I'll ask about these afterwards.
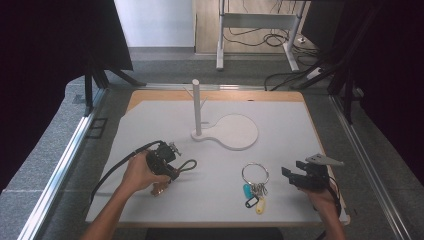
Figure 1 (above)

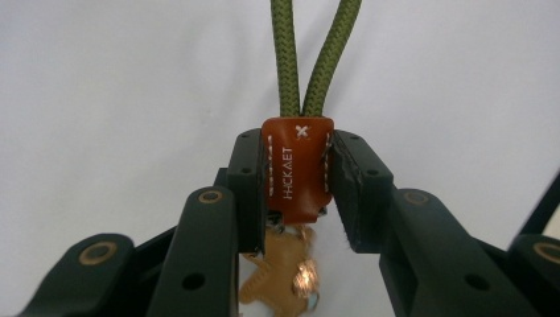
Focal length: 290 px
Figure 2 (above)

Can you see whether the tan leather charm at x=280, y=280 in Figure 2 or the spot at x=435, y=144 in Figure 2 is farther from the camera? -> the spot at x=435, y=144 in Figure 2
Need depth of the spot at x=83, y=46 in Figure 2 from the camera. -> 136 mm
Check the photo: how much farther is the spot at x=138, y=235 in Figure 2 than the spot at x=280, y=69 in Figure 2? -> 44 mm
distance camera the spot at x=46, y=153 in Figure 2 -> 137 mm
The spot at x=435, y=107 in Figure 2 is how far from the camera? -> 153 mm
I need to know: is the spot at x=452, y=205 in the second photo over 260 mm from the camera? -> nope
